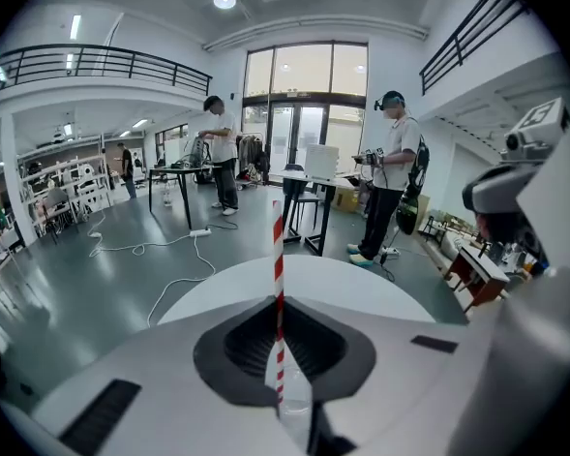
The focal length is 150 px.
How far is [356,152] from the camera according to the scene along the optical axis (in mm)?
3165

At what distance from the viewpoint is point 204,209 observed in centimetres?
228.4

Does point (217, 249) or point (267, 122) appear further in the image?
point (267, 122)

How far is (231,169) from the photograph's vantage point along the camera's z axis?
6.471 ft

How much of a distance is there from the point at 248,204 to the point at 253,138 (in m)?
2.094

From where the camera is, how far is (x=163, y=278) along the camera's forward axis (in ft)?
3.135

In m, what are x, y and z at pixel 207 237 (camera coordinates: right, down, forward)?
(-0.886, 0.116, 1.553)

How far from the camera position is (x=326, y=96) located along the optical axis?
108.64 inches

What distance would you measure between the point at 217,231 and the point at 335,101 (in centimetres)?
388.8

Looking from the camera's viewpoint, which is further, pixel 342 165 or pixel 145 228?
pixel 342 165

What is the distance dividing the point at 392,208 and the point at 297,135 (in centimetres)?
333.3

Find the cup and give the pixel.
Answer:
[296, 400]

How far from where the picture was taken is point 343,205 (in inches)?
113.86

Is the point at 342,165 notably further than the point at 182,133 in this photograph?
No

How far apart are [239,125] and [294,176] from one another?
3838 mm

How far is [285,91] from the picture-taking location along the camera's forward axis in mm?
2944

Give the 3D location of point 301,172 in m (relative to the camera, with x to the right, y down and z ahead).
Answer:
(0.157, -0.519, 1.318)

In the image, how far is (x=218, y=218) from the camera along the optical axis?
202.8 cm
